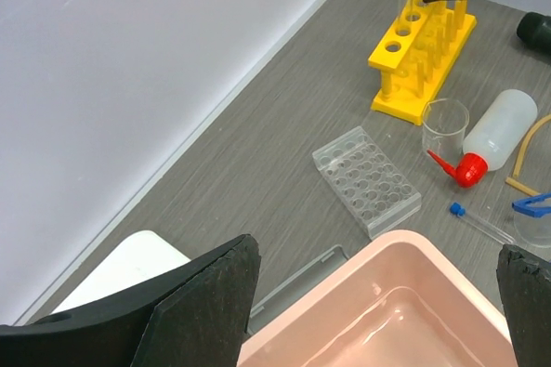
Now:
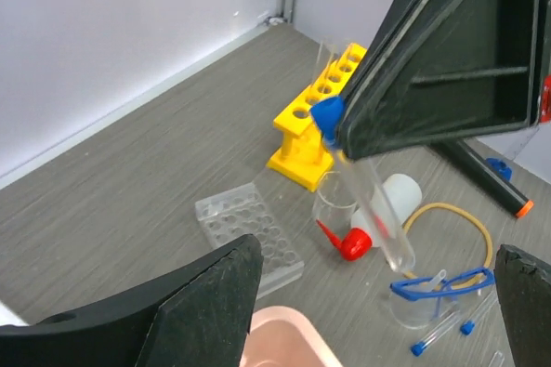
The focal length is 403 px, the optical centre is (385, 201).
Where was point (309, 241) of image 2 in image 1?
[424, 173]
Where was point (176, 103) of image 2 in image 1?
[281, 68]
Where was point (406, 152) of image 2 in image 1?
[513, 66]
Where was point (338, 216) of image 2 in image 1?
[449, 144]
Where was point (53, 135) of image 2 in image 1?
[193, 118]
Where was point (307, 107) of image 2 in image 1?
[398, 39]
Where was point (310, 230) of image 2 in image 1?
[423, 164]
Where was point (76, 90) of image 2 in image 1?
[201, 75]
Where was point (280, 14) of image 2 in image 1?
out of view
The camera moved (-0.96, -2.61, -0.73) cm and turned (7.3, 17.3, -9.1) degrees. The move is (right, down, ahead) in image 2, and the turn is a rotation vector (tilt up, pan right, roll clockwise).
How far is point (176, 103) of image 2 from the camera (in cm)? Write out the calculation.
In image 1: (281, 68)
Lens distortion: small
Without the rotation = (281, 68) rotated by (-7.3, -17.3, 9.1) degrees = (165, 84)
Shift in y = 84 − 103 = -19 px
Pixels from centre = 84 − 201 = -117 px
Depth = (focal length × move down − pixels from centre × move ahead) ÷ shift = (403 × (-2.61) − (-117) × (-0.73)) ÷ (-19) = (-1051.83 − 85.41) ÷ (-19) = -1137.24 ÷ (-19) = 59.9 cm
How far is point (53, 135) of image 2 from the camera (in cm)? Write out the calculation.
In image 1: (193, 118)
Lens distortion: small
Without the rotation = (193, 118) rotated by (-7.3, -17.3, 9.1) degrees = (37, 113)
Shift in y = 113 − 135 = -22 px
Pixels from centre = 113 − 201 = -88 px
Depth = (focal length × move down − pixels from centre × move ahead) ÷ shift = (403 × (-2.61) − (-88) × (-0.73)) ÷ (-22) = (-1051.83 − 64.24) ÷ (-22) = -1116.07 ÷ (-22) = 50.7 cm
